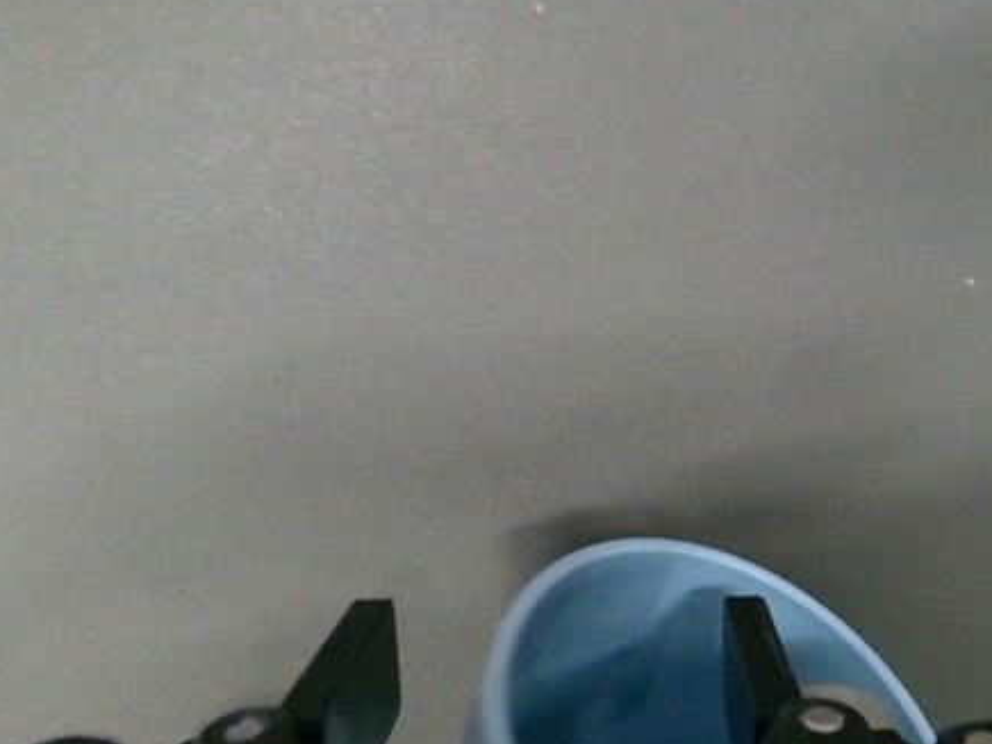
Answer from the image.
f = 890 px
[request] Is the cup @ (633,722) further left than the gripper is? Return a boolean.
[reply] false
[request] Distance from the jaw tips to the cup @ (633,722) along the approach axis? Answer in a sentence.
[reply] The gripper's remaining advance to be level with the cup @ (633,722) is 8 millimeters.
